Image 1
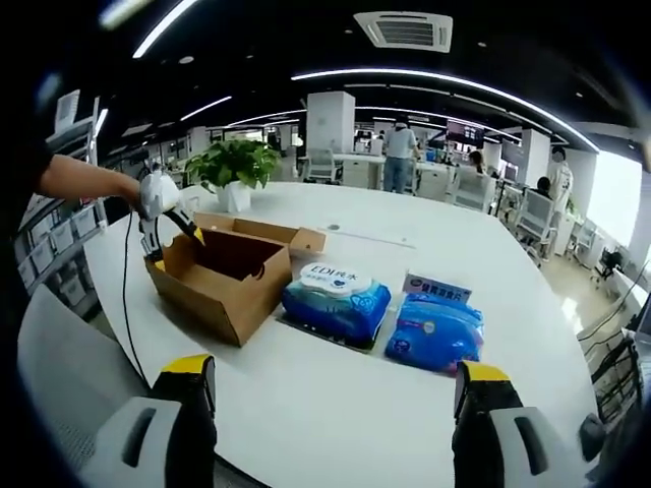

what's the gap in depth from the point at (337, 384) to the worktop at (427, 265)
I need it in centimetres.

It's 23.4 centimeters deeper.

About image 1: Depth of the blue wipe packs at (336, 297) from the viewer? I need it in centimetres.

I'd say 28.0 centimeters.

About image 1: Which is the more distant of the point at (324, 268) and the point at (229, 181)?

The more distant is the point at (229, 181).

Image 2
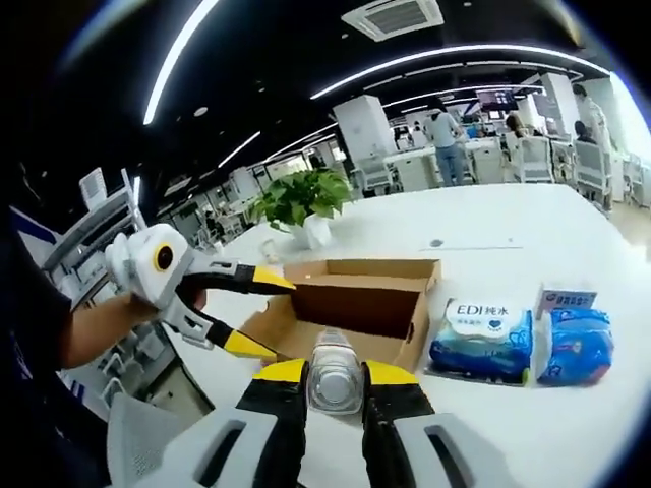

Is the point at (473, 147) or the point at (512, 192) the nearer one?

The point at (512, 192) is in front.

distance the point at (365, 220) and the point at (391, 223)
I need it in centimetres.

~16.3 centimeters

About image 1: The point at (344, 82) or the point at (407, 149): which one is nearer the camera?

The point at (407, 149) is closest.

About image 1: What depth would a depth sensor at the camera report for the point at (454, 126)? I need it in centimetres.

237.2 centimeters.

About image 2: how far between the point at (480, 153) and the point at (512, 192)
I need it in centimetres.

My estimate is 222.2 centimeters.

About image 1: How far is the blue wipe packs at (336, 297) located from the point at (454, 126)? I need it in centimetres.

About 341.8 centimeters apart.

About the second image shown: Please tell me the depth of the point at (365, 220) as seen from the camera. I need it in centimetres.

Roughly 89.5 centimeters.

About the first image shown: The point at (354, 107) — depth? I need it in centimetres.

Roughly 464.5 centimeters.

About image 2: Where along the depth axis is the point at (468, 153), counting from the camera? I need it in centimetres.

Approximately 223.7 centimeters.

